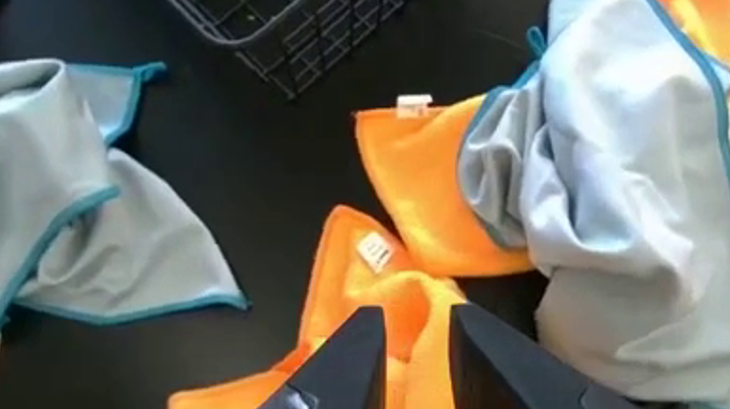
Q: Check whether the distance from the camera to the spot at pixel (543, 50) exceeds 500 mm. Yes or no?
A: no
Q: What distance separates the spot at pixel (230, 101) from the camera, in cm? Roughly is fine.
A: about 42 cm
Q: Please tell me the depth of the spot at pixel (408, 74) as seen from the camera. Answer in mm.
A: about 420 mm
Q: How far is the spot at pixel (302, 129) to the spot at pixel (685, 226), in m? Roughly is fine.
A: about 0.24 m
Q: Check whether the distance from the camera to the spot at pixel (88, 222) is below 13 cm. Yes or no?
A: no
